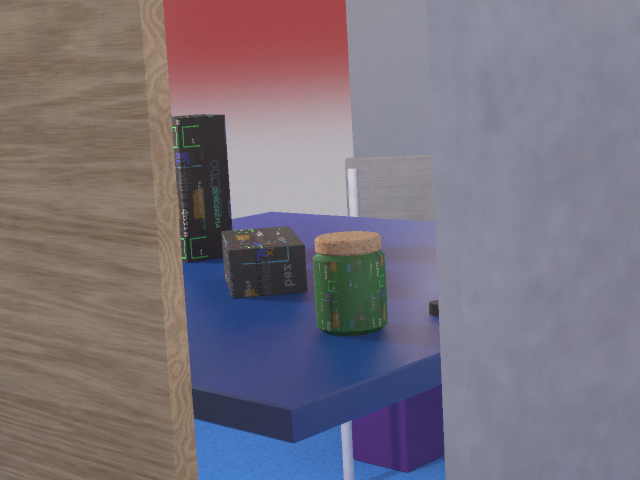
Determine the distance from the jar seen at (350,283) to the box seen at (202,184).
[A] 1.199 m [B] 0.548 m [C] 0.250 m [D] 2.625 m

B

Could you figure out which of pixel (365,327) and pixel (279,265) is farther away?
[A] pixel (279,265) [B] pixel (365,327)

A

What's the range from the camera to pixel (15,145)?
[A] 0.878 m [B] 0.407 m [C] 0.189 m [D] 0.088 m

A

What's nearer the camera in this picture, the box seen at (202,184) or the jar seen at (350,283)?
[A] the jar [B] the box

A

